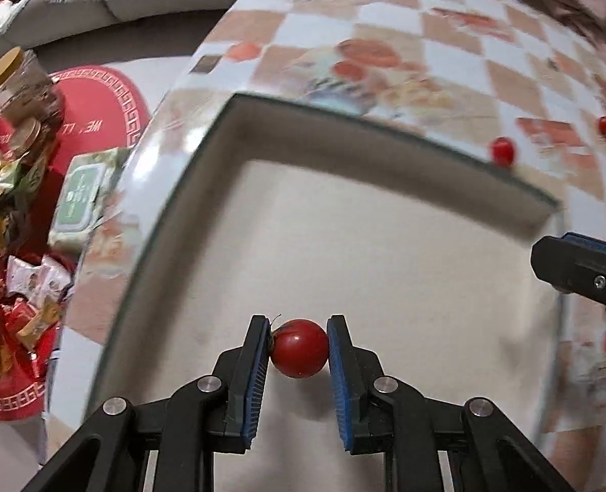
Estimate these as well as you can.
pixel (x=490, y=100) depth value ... 208 mm
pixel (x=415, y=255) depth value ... 163 mm
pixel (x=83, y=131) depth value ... 438 mm
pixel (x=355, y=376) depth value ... 84 mm
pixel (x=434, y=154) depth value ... 155 mm
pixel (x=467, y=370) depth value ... 142 mm
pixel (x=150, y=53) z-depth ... 988 mm
